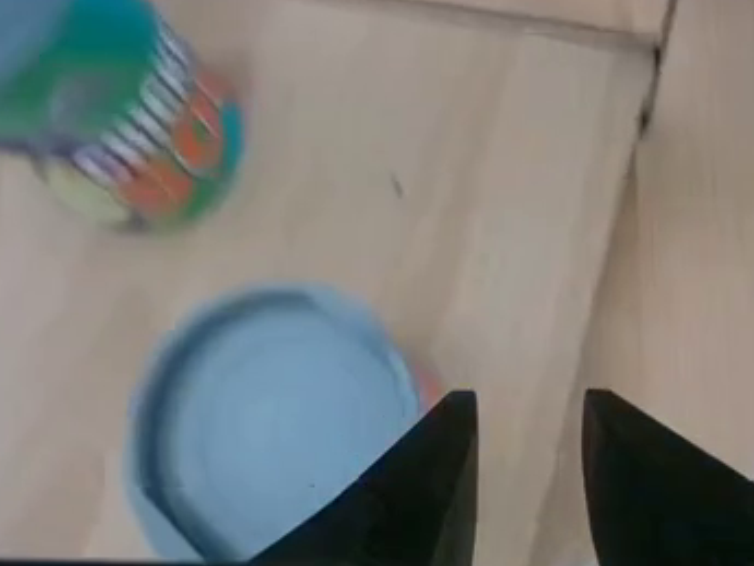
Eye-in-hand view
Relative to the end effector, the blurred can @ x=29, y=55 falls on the left.
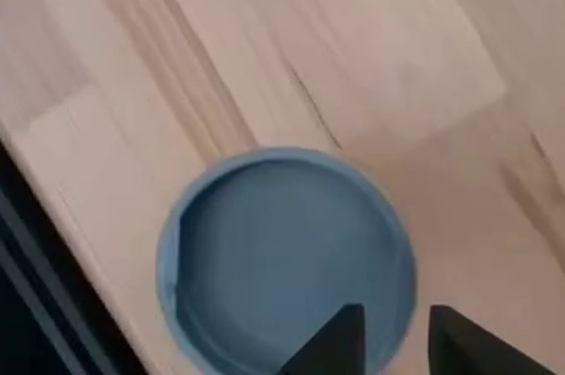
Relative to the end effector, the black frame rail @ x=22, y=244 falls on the left.
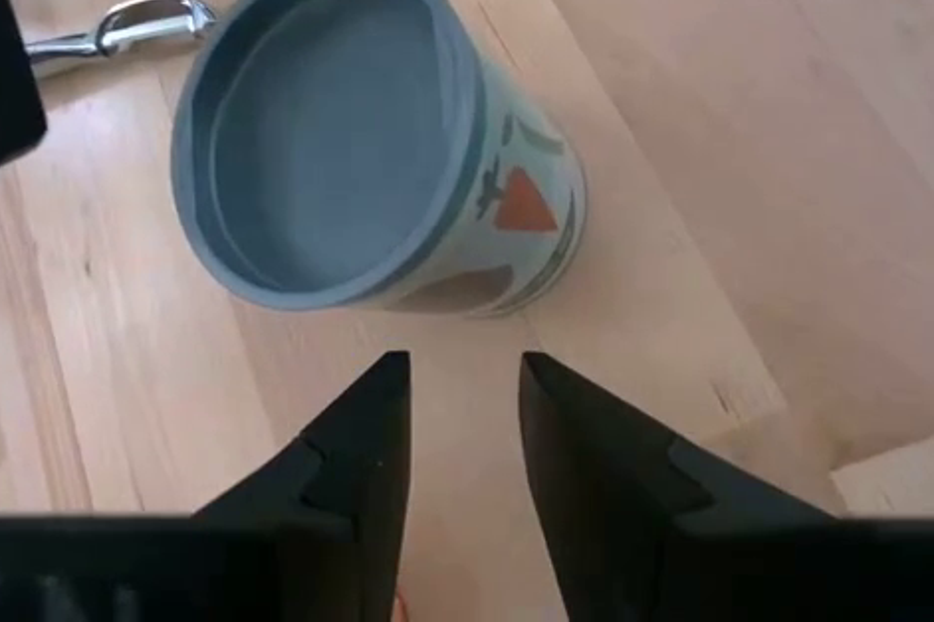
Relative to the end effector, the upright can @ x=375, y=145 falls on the left.
